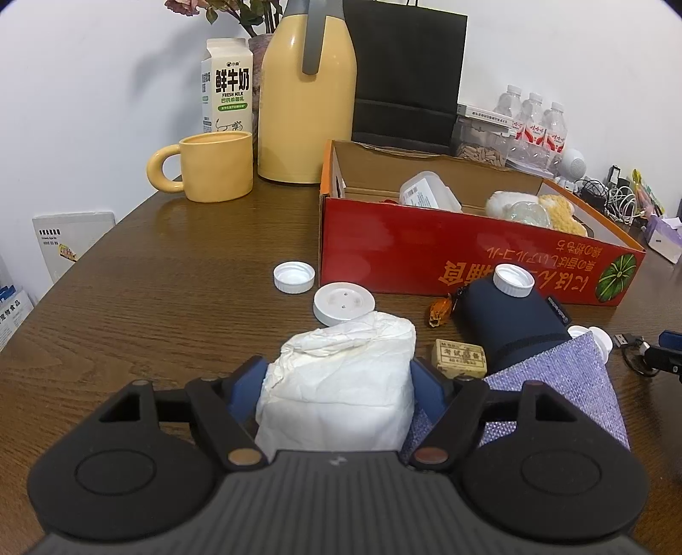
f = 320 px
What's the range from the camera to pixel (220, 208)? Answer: 34.2 centimetres.
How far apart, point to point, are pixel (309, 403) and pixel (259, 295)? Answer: 11.3 centimetres.
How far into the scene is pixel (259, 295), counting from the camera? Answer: 21.9 centimetres.
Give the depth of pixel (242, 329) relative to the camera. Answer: 19.0 centimetres.
